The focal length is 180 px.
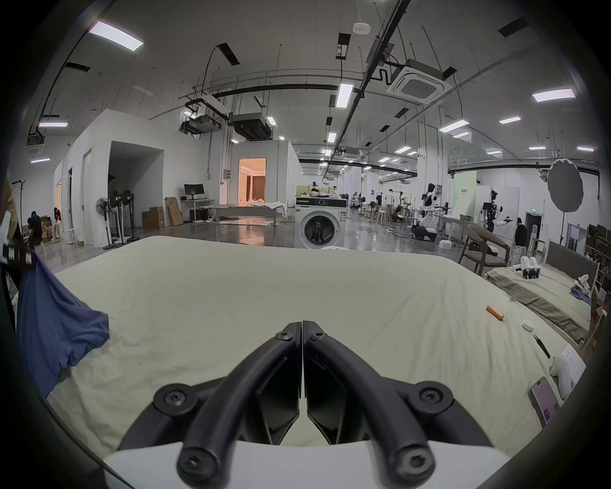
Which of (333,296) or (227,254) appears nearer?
(333,296)

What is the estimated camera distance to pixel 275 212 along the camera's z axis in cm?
192.6

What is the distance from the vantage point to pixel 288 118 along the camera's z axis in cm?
761.9

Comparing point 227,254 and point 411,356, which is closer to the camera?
point 411,356

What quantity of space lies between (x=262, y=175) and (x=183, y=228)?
3857 mm

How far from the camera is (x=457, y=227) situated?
421.3 centimetres

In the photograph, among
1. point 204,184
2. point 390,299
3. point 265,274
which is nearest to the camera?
point 390,299

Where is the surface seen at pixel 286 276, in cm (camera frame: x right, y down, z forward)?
(-6.4, 10.6, 59.8)

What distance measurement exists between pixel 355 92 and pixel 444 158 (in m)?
4.524

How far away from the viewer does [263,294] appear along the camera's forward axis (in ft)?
1.559

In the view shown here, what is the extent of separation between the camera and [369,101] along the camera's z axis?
5.455m

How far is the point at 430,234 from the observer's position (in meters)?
3.922

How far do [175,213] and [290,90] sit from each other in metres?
6.034

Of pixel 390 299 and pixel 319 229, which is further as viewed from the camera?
pixel 319 229

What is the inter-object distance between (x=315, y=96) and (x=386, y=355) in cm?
820.6

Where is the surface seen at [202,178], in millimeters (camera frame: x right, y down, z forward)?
(-3813, -2452, 5664)

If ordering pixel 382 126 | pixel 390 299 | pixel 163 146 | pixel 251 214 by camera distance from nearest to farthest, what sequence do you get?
pixel 390 299, pixel 251 214, pixel 163 146, pixel 382 126

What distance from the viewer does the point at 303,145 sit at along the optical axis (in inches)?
324.13

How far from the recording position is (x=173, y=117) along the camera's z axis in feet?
16.072

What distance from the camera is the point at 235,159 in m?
6.172

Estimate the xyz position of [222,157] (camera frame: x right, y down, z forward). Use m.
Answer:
(-3.036, -3.183, 5.626)

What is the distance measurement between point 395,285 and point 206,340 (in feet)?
1.833

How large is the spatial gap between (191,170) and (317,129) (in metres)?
6.221
